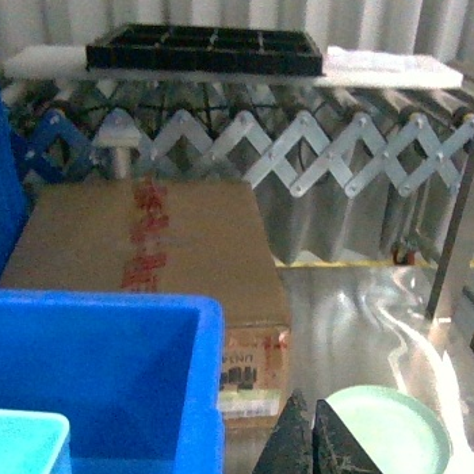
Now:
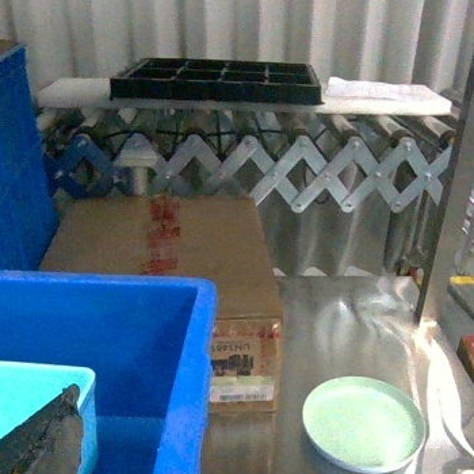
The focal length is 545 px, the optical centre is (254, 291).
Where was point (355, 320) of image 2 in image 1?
[359, 315]
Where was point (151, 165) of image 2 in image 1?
[133, 145]
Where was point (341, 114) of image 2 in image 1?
[344, 87]
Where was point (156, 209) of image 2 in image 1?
[141, 195]
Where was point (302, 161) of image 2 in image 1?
[302, 140]
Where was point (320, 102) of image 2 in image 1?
[321, 74]
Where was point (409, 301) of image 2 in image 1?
[418, 294]
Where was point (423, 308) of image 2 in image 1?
[437, 303]
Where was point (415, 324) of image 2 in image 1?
[427, 320]
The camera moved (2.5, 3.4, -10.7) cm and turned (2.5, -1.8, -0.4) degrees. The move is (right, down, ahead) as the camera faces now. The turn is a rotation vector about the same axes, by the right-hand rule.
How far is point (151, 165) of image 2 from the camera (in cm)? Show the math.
Match in image 1: (133, 145)
Lens distortion: small
Corrected for the turn = (133, 145) rotated by (-2.5, 1.8, 0.4) degrees = (153, 170)
Disparity in y = 170 − 165 = 5 px, too small to triangulate
Estimated depth ≈ 110.7 cm
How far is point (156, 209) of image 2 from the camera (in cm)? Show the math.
Match in image 1: (141, 195)
Lens distortion: small
Corrected for the turn = (141, 195) rotated by (-2.5, 1.8, 0.4) degrees = (160, 219)
Disparity in y = 219 − 209 = 10 px
Pixels from centre = 219 − 291 = -72 px
Depth = (focal length × move down − pixels from centre × move ahead) / disparity = (545 × 3.4 − (-72) × (-10.7)) / 10 = (1853 − 770.4) / 10 = 1082.6 / 10 = 108.3 cm
